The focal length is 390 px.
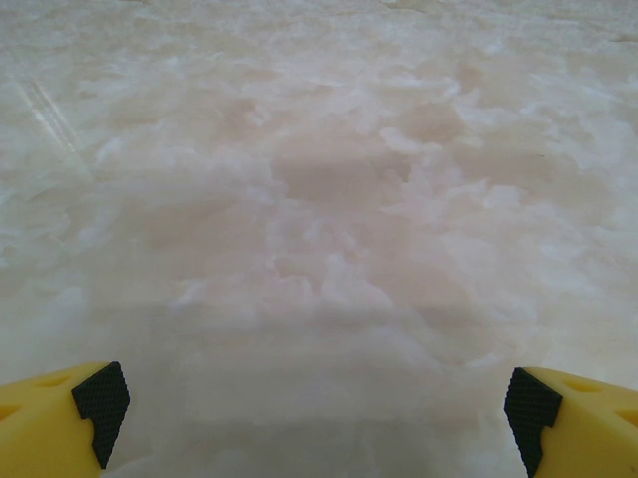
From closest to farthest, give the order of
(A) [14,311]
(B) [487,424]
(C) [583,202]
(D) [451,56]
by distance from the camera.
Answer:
(B) [487,424], (A) [14,311], (C) [583,202], (D) [451,56]

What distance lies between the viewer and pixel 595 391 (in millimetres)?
76

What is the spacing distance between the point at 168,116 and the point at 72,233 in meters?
0.091

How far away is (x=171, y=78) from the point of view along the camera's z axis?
25.3cm

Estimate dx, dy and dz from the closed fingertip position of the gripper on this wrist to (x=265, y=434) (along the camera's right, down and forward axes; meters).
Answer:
(-0.017, 0.031, 0.038)

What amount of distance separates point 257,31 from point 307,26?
0.037 m

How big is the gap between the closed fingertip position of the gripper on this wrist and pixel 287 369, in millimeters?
54

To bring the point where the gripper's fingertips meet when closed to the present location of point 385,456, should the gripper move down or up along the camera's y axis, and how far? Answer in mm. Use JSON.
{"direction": "down", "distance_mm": 36}

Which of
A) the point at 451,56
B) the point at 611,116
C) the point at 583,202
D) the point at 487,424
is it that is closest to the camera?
the point at 487,424

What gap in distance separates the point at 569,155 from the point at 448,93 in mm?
78

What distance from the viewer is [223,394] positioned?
0.140 meters

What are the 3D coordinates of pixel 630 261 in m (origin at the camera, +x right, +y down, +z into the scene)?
(0.140, 0.008, 0.170)

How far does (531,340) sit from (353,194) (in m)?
0.099

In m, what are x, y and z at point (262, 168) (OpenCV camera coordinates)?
(-0.026, -0.038, 0.205)

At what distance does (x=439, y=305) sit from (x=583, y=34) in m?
0.257

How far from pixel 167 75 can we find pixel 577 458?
0.277 m

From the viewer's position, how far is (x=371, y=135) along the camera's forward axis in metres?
0.219

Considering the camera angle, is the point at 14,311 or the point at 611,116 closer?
the point at 14,311

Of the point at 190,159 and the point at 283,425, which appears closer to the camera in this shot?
the point at 283,425

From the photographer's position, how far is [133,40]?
0.922ft

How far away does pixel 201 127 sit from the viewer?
0.735 feet

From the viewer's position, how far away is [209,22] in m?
0.295

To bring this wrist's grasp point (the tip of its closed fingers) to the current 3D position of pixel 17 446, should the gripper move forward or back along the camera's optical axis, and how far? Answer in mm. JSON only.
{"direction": "back", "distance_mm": 31}

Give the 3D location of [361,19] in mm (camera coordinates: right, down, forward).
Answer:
(37, -169, 295)

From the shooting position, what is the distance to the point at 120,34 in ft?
0.941

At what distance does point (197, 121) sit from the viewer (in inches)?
8.94

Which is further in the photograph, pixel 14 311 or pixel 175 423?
pixel 14 311
